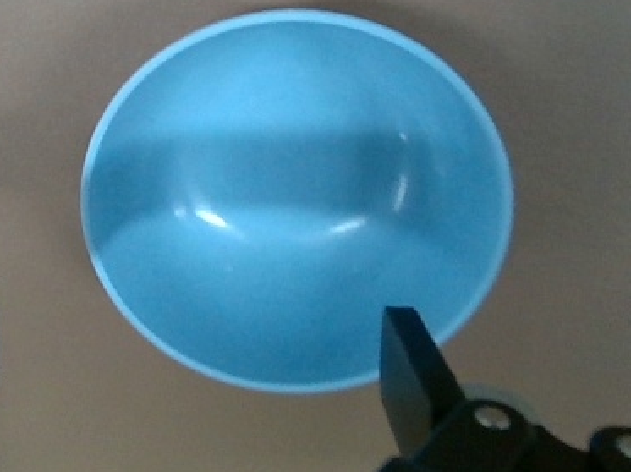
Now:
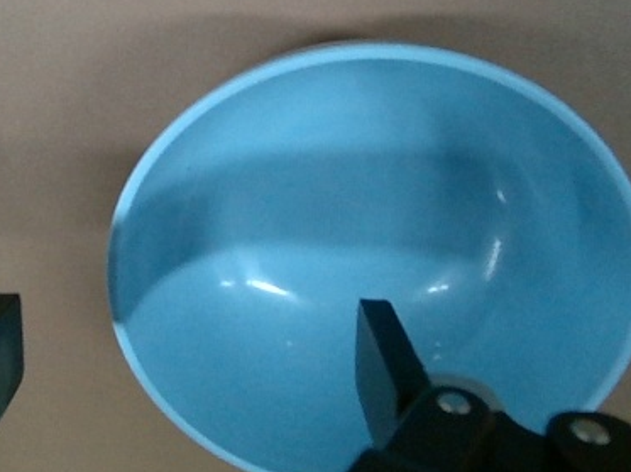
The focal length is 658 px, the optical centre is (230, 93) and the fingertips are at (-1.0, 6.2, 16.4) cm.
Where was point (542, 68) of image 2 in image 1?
[447, 44]
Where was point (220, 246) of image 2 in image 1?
[177, 190]
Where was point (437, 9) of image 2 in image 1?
out of view
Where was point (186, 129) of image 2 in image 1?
[146, 78]
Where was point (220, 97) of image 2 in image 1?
[175, 50]
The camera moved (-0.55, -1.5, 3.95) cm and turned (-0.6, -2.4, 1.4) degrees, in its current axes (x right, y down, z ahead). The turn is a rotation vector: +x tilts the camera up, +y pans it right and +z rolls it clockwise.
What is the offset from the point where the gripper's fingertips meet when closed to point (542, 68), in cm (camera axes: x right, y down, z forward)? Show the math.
Match in image 1: (447, 44)
Lens distortion: small
With the camera's turn undone = (447, 44) rotated by (0.6, 2.4, -1.4) degrees = (477, 31)
Disparity in x = 477 − 542 = -65 px
Pixels from centre = 477 − 230 = 247 px
Depth = (focal length × move right − pixels from centre × move ahead) ÷ disparity = (658 × (-0.55) − 247 × 3.95) ÷ (-65) = (-361.9 − 975.65) ÷ (-65) = -1337.55 ÷ (-65) = 20.6 cm
Right of the camera = (x − centre x) × depth ÷ focal length = (542 − 230) × 20.6 ÷ 658 = 9.8 cm
Down from the camera = (y − centre y) × depth ÷ focal length = (68 − 93) × 20.6 ÷ 658 = -0.8 cm
Offset = (right, down, depth) − fingertips = (9.8, -0.8, 20.6) − (-1.0, 6.2, 16.4) = (10.8, -7.0, 4.2) cm
Would closing now pinch that exact spot? no
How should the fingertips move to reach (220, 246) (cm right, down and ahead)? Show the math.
Match in image 1: (177, 190)
Lens distortion: small
With the camera's turn undone = (177, 190) rotated by (0.6, 2.4, -1.4) degrees = (207, 184)
Disparity in y = 184 − 246 = -62 px
Pixels from centre = 184 − 93 = 91 px
Depth = (focal length × move down − pixels from centre × move ahead) ÷ disparity = (658 × (-1.5) − 91 × 3.95) ÷ (-62) = (-987 − 359.45) ÷ (-62) = -1346.45 ÷ (-62) = 21.7 cm
Right of the camera = (x − centre x) × depth ÷ focal length = (220 − 230) × 21.7 ÷ 658 = -0.3 cm
Down from the camera = (y − centre y) × depth ÷ focal length = (246 − 93) × 21.7 ÷ 658 = 5.0 cm
Offset = (right, down, depth) − fingertips = (-0.3, 5.0, 21.7) − (-1.0, 6.2, 16.4) = (0.7, -1.2, 5.3) cm
Would closing now pinch that exact spot? no
